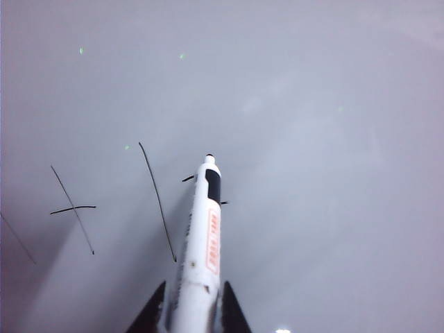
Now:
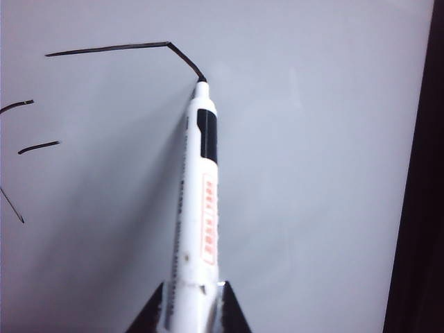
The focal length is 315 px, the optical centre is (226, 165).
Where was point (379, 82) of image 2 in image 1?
out of view
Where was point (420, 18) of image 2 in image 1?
out of view
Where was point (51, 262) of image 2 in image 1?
hidden
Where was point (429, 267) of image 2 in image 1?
out of view
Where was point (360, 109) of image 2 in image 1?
out of view
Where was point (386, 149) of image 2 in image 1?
out of view
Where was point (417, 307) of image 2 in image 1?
out of view
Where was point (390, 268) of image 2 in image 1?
out of view
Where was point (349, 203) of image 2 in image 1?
out of view
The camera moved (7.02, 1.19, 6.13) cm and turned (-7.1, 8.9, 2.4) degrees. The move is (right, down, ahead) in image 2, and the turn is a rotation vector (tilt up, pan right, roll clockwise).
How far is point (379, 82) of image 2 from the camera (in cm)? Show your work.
In image 1: out of view, so can't triangulate
Depth ≈ 15.5 cm
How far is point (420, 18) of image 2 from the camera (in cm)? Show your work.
In image 1: out of view, so can't triangulate
Depth ≈ 13.7 cm
